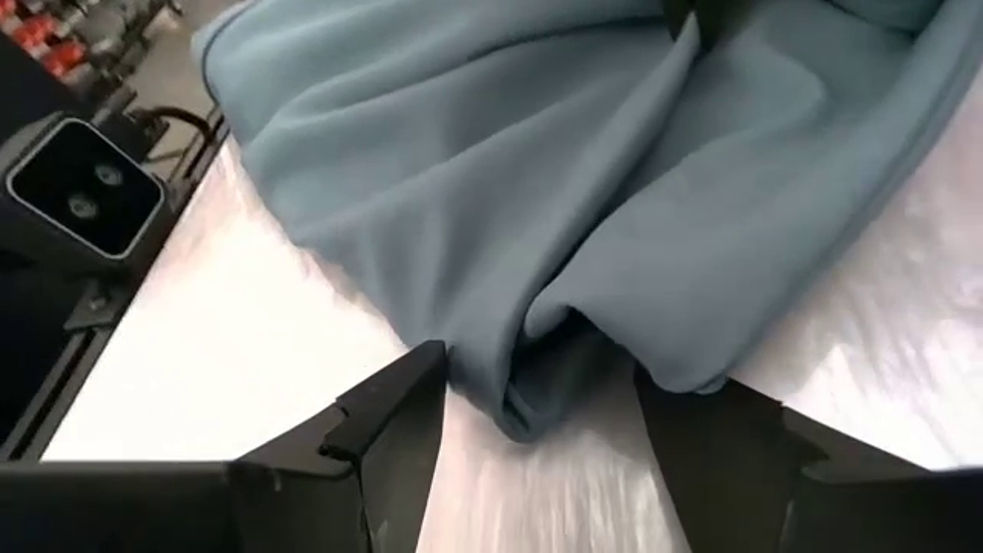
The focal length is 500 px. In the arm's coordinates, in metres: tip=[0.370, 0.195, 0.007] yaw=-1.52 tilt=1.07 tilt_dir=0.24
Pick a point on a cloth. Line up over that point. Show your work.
Cloth: pixel (530, 392)
Where the gripper would land: (547, 373)
Offset right in the image ~ -0.004 m
Offset up in the image ~ -0.004 m
Image right, in the arm's axes = (cos(yaw), sin(yaw)) = (cos(-1.52), sin(-1.52)) = (0.051, -0.999)
Image up, in the arm's axes = (-sin(yaw), cos(yaw)) = (0.999, 0.051)
Move = offset right * image right + offset up * image up = -0.004 * (0.051, -0.999) + (-0.004) * (0.999, 0.051) = (-0.004, 0.004) m
New position = tip + move = (0.370, 0.195) + (-0.004, 0.004) = (0.366, 0.199) m
Length of the move = sqrt((-0.004)**2 + 0.004**2) = 0.006 m
Lined up before moving (within 0.02 m)? 0.006 < 0.02, so yes
